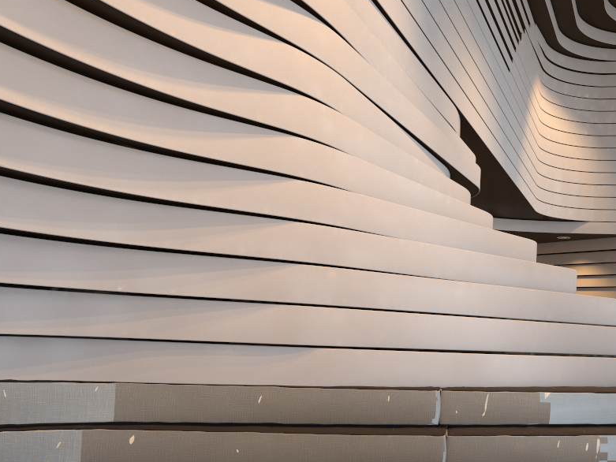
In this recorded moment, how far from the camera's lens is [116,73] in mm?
2432

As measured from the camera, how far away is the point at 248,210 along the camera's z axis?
288cm

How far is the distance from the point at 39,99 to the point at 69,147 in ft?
0.73

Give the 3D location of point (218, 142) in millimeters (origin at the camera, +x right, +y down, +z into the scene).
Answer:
(-354, -345, 2793)

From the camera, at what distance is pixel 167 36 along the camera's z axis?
101 inches

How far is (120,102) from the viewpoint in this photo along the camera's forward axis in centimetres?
253

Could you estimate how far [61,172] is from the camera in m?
2.42

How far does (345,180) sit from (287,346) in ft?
2.65

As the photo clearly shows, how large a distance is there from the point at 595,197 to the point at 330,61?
8.11 metres

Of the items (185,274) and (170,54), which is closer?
(170,54)

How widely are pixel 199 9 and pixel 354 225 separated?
1152 mm

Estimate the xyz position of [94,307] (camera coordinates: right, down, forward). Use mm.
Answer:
(-832, 297, 2701)

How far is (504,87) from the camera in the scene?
23.6 ft

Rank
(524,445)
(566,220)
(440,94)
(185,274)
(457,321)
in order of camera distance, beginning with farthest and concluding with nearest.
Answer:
(566,220)
(440,94)
(457,321)
(524,445)
(185,274)

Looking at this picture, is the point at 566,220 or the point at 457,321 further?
the point at 566,220

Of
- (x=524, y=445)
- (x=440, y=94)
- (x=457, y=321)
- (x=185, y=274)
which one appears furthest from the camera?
(x=440, y=94)

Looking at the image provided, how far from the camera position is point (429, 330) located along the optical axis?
334 cm

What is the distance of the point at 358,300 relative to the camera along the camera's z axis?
3150 millimetres

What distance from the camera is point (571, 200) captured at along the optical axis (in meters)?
10.1

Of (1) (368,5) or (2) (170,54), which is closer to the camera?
(2) (170,54)

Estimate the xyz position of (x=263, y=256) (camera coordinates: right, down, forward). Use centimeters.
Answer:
(-19, 11, 292)

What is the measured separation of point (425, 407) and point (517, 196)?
6060mm

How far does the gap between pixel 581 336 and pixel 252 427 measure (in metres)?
2.12
